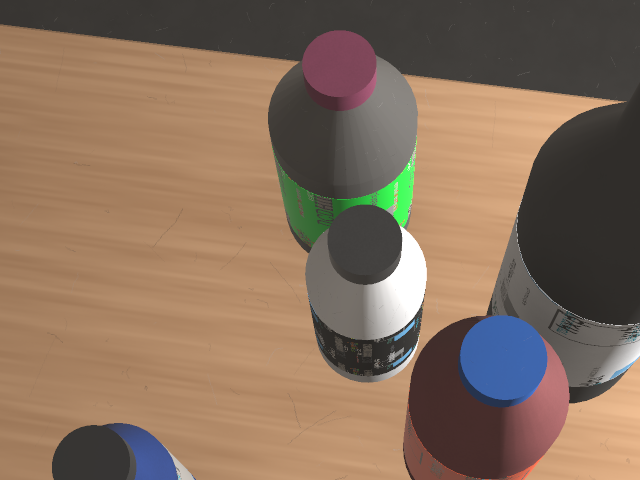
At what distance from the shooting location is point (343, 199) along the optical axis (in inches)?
21.37

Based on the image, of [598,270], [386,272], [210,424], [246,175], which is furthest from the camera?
[246,175]

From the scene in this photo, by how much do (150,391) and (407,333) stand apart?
5.75 inches

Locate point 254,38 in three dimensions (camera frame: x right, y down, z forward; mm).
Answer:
(-80, -245, 1483)

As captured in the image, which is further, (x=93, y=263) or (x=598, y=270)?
(x=93, y=263)

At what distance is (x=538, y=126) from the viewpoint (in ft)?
2.154

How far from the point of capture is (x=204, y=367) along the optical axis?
0.621 meters

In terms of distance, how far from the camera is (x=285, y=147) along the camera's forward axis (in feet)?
1.735

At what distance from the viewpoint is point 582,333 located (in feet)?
1.590

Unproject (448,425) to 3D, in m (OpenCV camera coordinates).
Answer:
(0.048, 0.069, 0.457)

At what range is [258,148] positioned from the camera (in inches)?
25.97

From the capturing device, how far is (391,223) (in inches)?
19.24

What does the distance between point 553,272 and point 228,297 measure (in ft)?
0.753

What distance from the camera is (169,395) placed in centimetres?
61.7

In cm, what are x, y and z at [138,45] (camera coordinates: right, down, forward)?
(-10.2, -10.9, 68.3)

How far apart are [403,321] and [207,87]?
21.4 centimetres

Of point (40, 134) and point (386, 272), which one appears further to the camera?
point (40, 134)

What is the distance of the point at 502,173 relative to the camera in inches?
25.54

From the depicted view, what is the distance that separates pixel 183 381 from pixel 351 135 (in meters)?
0.179

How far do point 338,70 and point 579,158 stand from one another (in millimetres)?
117

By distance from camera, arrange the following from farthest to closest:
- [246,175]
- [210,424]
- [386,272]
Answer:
1. [246,175]
2. [210,424]
3. [386,272]

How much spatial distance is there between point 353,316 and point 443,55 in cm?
99.3
